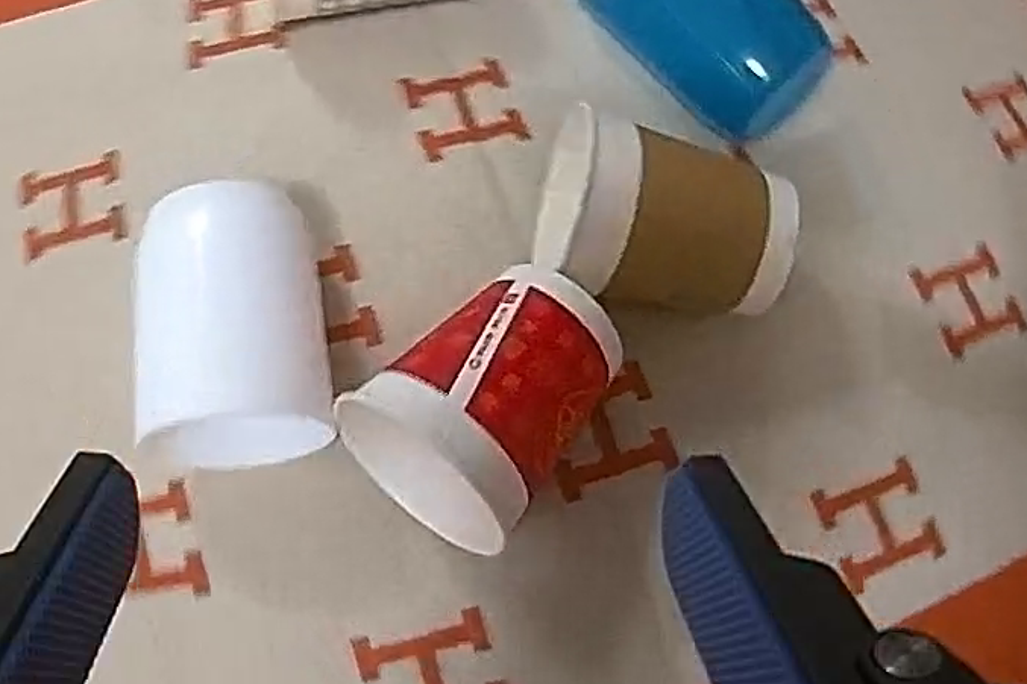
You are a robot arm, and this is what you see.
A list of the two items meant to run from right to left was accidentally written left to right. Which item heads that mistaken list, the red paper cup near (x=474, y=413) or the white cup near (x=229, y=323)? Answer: the white cup
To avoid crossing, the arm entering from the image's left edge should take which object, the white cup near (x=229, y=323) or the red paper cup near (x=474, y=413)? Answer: the white cup
